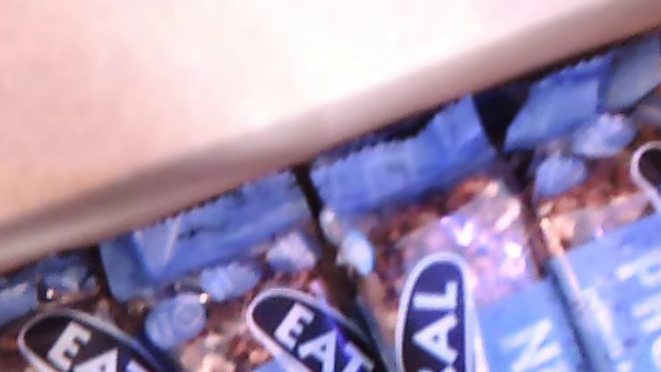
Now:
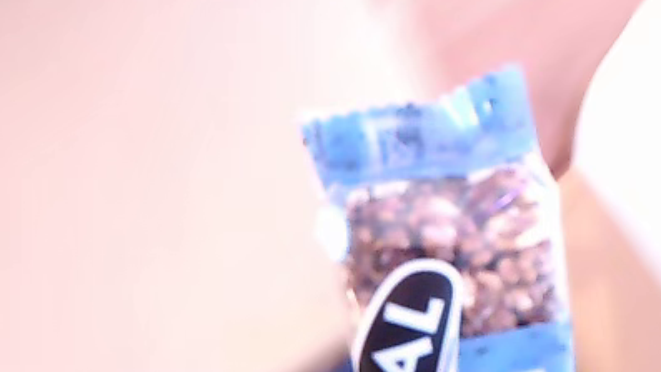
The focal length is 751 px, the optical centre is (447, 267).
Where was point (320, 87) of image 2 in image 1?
out of view
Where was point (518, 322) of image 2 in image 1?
moved
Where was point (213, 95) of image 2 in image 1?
out of view
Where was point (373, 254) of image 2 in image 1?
moved
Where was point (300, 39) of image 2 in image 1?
out of view
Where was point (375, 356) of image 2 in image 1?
moved
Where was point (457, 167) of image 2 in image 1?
moved
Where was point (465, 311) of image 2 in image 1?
moved
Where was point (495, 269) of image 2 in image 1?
moved
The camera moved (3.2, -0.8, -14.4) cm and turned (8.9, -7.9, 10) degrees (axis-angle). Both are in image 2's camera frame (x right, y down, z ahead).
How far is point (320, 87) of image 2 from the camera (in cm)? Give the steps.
Same point in image 1: out of view, so can't triangulate
Estimated depth ≈ 34.1 cm
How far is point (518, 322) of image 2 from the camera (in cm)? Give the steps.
Same point in image 1: it moved, so can't triangulate
Estimated depth ≈ 11.6 cm
